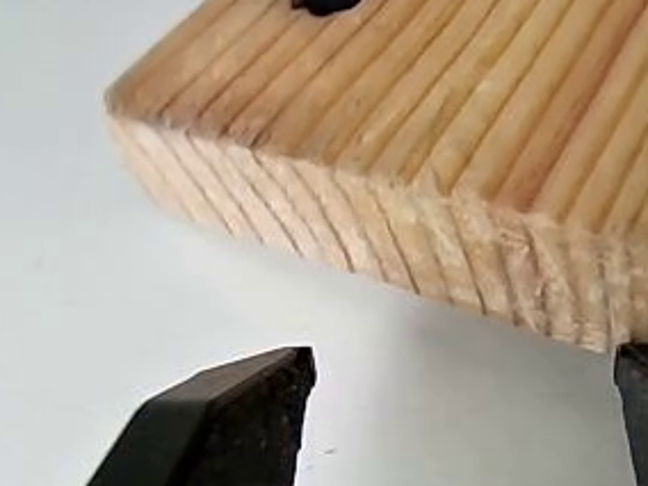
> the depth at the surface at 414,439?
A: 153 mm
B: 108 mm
B
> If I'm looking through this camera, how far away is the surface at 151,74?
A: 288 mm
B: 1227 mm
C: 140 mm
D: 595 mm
C
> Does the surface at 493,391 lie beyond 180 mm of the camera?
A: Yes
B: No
B
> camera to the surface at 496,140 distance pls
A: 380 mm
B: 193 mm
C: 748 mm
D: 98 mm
D
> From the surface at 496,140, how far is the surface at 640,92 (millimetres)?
21 mm
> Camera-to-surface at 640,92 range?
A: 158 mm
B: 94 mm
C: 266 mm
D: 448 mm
B
